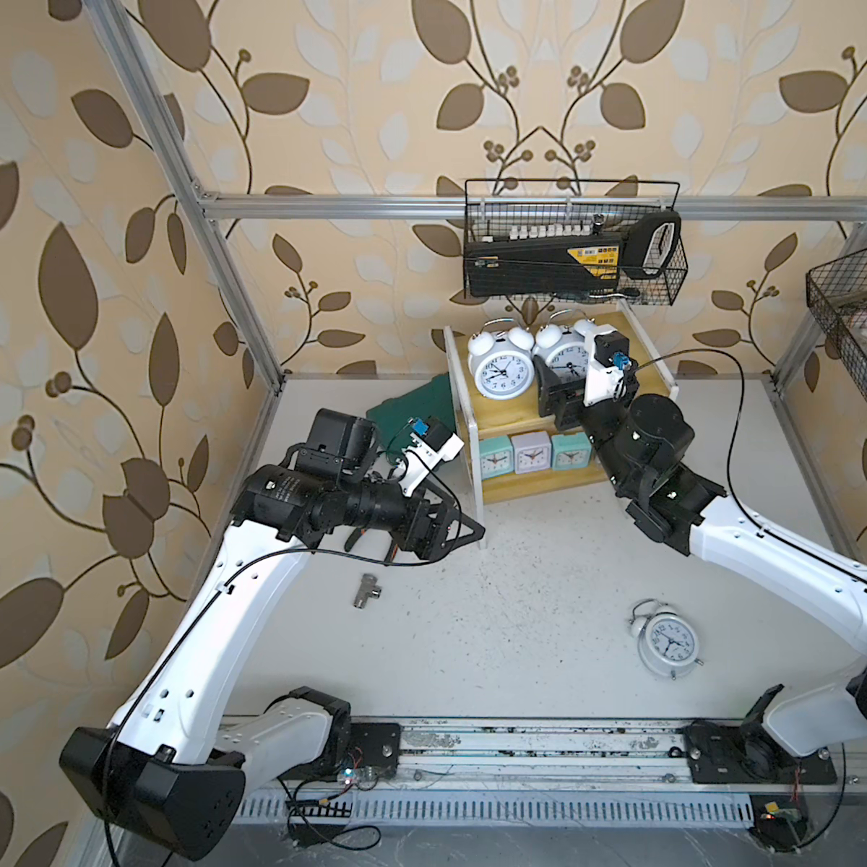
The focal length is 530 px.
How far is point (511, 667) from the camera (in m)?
0.833
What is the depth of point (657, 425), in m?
0.533
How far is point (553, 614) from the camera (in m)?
0.888
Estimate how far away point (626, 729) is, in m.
0.784
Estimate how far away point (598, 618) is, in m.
0.881
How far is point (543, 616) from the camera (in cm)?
88.6
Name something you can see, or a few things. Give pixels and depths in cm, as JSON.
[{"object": "white square alarm clock", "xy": [531, 451], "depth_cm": 84.7}, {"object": "teal square alarm clock", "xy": [495, 453], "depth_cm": 83.7}, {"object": "metal pipe fitting", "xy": [369, 587], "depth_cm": 89.8}, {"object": "green plastic case", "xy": [389, 420], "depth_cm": 111.0}, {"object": "metal rail base", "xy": [584, 771], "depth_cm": 74.5}]
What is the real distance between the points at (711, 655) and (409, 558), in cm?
53.2
